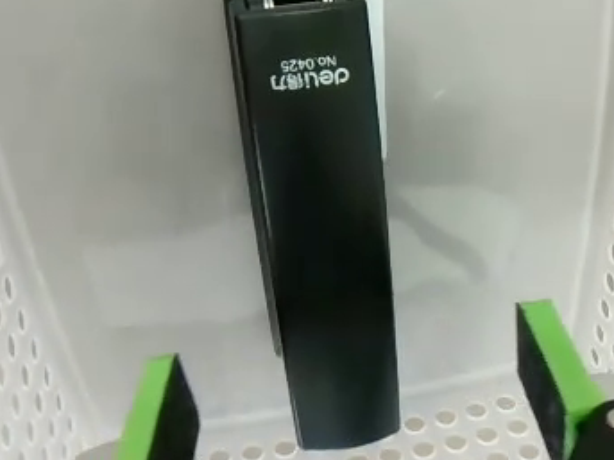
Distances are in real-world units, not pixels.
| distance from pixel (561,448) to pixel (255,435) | 14.1 cm |
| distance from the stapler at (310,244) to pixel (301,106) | 3.1 cm |
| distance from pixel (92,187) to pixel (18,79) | 3.6 cm |
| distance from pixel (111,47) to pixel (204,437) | 14.4 cm |
